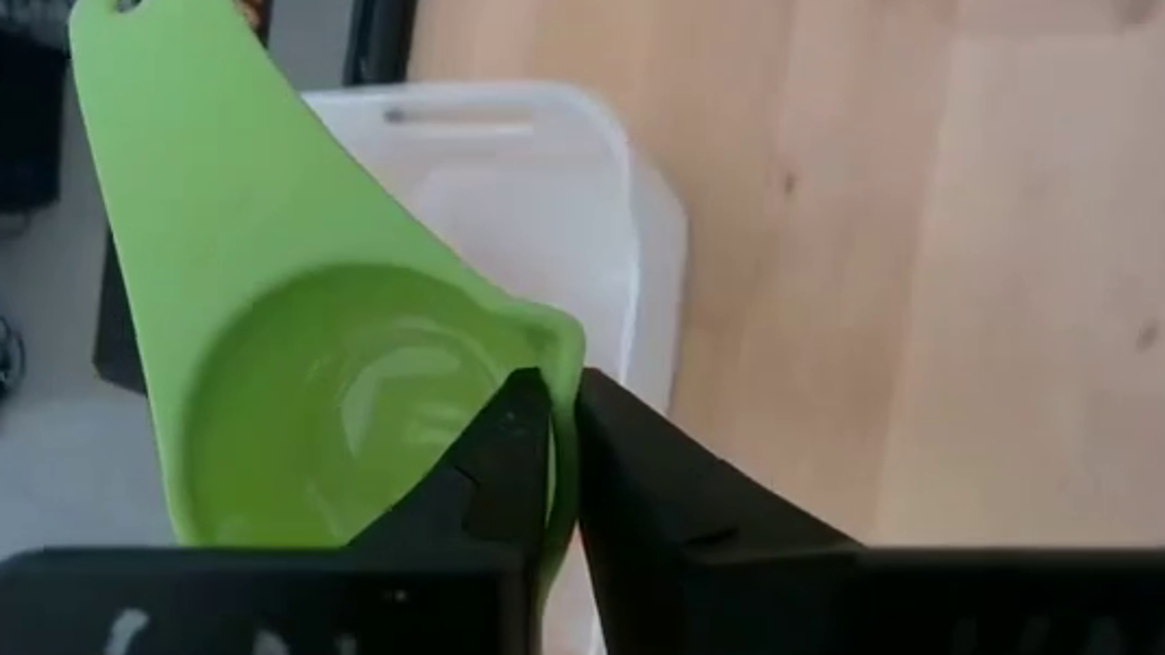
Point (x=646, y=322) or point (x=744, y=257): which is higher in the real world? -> point (x=646, y=322)
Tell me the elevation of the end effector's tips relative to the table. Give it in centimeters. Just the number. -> 14.0
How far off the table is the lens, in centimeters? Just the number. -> 24.0
